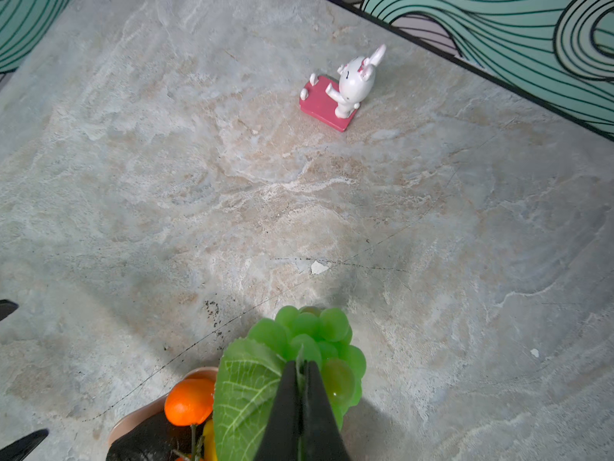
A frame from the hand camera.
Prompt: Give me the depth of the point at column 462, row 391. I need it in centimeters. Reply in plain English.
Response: The range from the camera to the point at column 462, row 391 is 28.6 cm.

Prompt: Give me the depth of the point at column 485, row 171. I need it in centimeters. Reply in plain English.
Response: The range from the camera to the point at column 485, row 171 is 32.0 cm.

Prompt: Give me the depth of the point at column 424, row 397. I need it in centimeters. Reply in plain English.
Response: The range from the camera to the point at column 424, row 397 is 28.8 cm.

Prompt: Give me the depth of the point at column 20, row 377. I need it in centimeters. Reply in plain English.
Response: The range from the camera to the point at column 20, row 377 is 32.0 cm.

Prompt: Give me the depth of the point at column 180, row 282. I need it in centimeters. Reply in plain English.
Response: The range from the camera to the point at column 180, row 282 is 32.5 cm.

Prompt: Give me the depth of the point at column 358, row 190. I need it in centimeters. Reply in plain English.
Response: The range from the camera to the point at column 358, row 190 is 32.7 cm.

